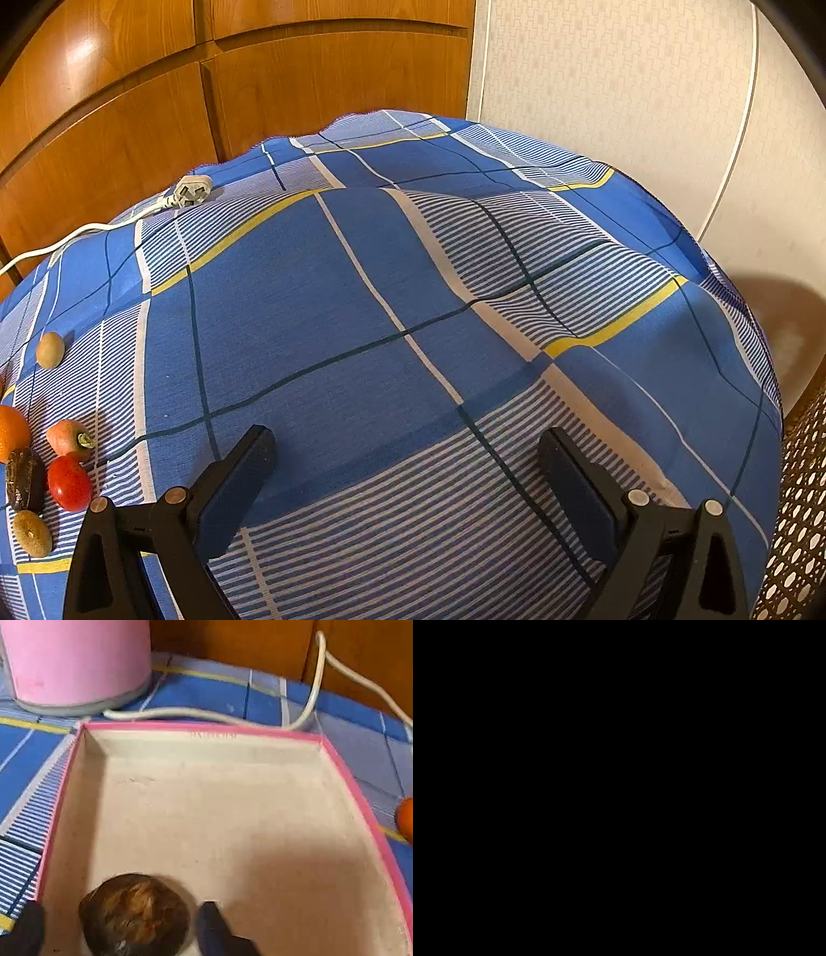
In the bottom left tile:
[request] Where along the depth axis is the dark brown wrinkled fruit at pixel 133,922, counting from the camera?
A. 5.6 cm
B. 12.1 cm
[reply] B
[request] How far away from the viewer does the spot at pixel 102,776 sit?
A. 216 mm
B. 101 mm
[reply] A
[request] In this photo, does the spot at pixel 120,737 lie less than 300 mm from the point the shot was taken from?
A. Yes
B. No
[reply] A
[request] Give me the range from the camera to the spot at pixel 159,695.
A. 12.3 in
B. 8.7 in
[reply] A
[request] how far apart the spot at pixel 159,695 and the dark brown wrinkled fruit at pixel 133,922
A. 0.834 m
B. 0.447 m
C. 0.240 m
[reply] C
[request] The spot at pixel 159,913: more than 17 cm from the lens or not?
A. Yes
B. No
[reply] B
